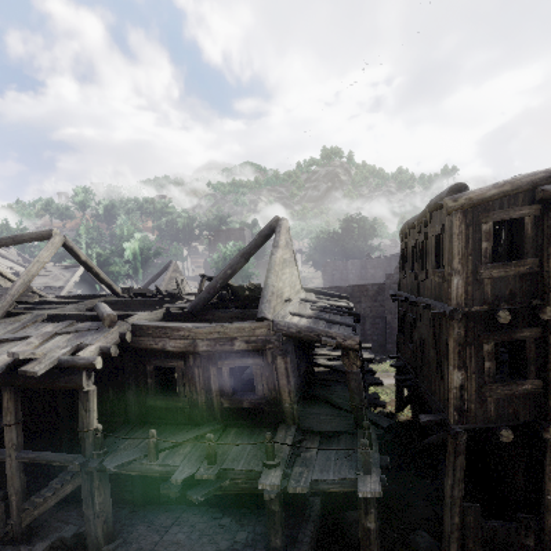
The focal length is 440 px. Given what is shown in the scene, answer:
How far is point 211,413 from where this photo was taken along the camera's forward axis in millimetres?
12709

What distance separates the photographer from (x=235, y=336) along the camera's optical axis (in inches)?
494

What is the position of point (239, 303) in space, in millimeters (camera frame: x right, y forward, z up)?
(-1274, 15541, -1051)

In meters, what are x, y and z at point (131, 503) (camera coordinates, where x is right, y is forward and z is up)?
(-4.52, 13.17, -7.22)

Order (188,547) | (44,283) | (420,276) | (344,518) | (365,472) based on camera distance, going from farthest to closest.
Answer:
(44,283) → (420,276) → (344,518) → (188,547) → (365,472)

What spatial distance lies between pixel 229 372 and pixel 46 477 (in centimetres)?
731

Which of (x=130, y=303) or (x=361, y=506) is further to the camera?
(x=130, y=303)

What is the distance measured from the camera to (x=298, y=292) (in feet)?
64.2

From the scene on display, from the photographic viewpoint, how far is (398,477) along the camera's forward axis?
48.0 ft

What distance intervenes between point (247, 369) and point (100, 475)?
337 inches

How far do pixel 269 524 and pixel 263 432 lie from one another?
8.05ft

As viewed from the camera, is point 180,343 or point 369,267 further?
point 369,267

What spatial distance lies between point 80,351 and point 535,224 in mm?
11522

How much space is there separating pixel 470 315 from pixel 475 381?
1605 millimetres

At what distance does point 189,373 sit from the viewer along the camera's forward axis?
12.9m

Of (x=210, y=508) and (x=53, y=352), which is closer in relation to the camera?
(x=53, y=352)

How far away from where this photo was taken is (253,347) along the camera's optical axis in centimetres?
1238

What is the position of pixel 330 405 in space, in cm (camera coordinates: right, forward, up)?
(181, 1420, -432)

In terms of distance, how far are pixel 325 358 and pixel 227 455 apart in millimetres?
10241

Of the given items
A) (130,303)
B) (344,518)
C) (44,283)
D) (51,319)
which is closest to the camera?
(344,518)

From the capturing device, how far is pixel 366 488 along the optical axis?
30.1ft

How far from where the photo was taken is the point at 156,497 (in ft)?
42.9

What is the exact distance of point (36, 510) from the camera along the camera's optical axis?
11.3 metres
